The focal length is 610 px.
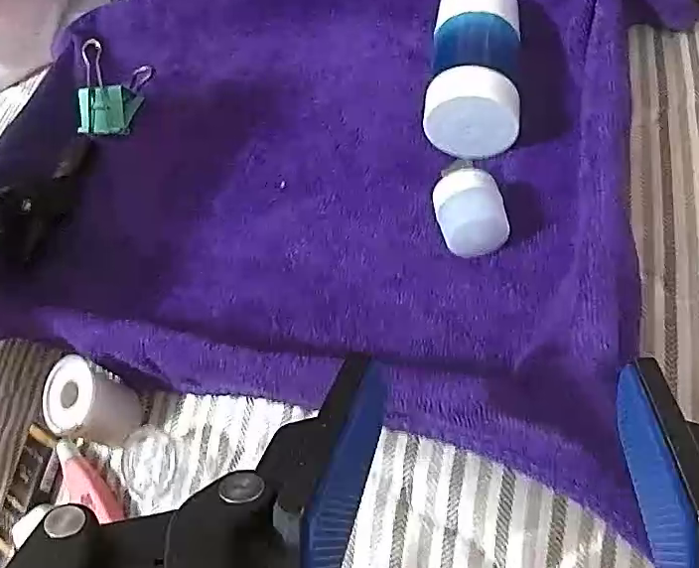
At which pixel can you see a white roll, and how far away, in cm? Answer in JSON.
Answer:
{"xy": [77, 401], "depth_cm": 21.4}

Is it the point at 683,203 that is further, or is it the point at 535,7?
the point at 535,7

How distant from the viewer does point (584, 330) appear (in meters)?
0.151

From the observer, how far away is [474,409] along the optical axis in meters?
0.154

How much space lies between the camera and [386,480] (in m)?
0.190

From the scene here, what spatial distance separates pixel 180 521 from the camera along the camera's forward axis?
0.078 meters

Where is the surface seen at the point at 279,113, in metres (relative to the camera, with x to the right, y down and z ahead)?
(-0.036, -0.080, 0.284)

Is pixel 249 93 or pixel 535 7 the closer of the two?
pixel 535 7

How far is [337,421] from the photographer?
0.100 meters

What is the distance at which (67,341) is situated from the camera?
226 millimetres

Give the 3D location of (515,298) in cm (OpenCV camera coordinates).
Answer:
(5.5, 0.5, 19.7)

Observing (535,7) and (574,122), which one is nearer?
(574,122)

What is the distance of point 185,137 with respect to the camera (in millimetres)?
302

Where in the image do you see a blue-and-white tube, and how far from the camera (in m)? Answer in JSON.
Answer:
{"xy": [475, 83], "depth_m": 0.203}

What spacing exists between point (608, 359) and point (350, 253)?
0.365ft

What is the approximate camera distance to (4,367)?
283 millimetres

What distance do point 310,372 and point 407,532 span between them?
5.9 centimetres

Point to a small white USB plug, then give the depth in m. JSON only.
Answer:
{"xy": [472, 214], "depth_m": 0.195}

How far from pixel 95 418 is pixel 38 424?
0.191ft

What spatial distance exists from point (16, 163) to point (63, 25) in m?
0.154
